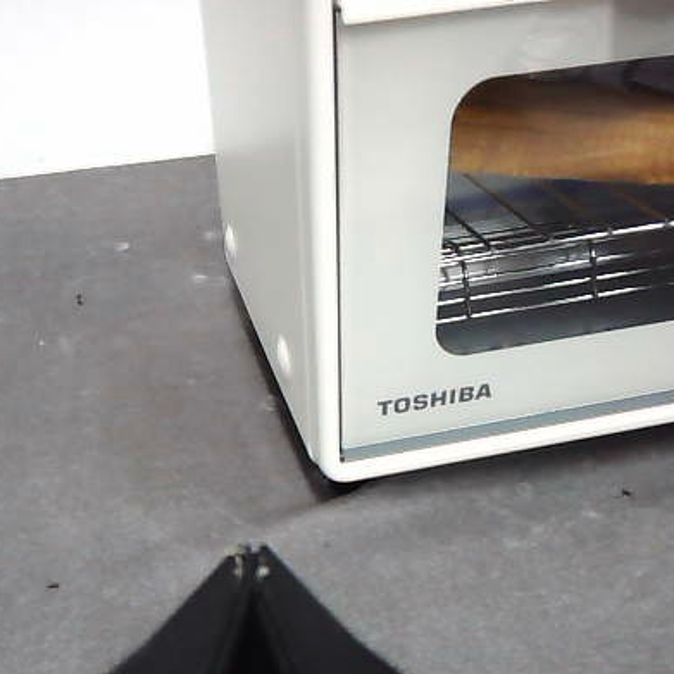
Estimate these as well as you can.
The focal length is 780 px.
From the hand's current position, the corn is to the right.
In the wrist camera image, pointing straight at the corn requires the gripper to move up.
